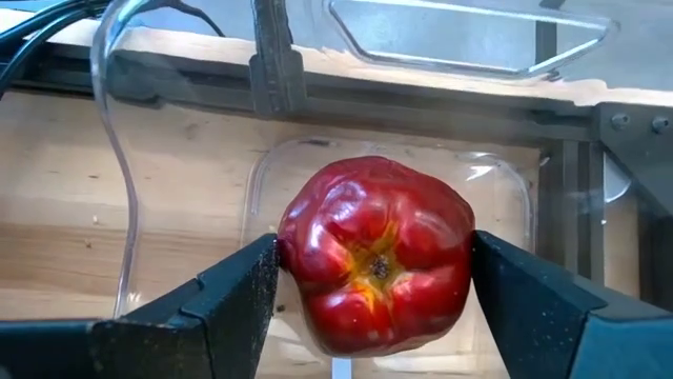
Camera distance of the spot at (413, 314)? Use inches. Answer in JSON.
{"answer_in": 3.5}
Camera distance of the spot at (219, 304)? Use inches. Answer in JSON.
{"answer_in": 2.6}
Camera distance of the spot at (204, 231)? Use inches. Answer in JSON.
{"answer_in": 6.5}
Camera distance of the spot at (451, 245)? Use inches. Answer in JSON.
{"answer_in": 3.7}
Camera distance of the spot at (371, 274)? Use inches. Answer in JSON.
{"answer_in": 3.7}
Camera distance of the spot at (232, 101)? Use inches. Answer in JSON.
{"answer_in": 6.7}
